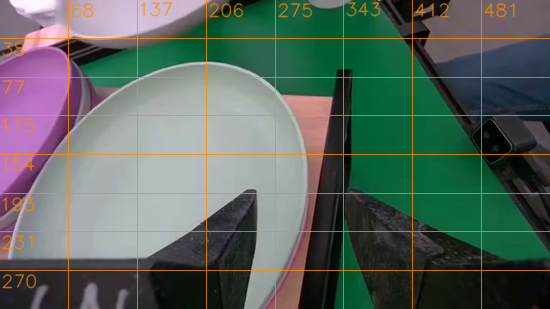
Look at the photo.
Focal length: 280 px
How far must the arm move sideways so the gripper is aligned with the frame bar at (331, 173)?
2.3cm to the right
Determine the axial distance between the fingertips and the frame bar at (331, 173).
~6.2cm
